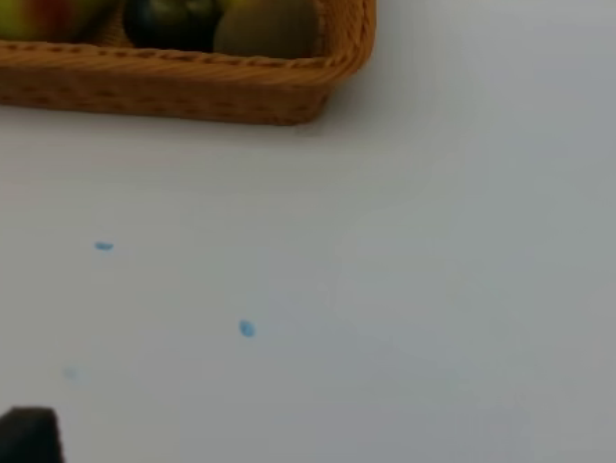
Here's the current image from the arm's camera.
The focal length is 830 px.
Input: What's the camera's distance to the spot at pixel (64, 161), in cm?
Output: 56.8 centimeters
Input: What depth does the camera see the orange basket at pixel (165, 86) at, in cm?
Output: 54.9 centimeters
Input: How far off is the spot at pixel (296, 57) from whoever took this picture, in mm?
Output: 572 millimeters
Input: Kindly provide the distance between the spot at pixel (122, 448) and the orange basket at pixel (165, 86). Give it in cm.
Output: 23.8 centimeters
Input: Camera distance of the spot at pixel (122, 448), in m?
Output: 0.424 meters
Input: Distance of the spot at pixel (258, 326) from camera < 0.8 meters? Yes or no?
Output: yes
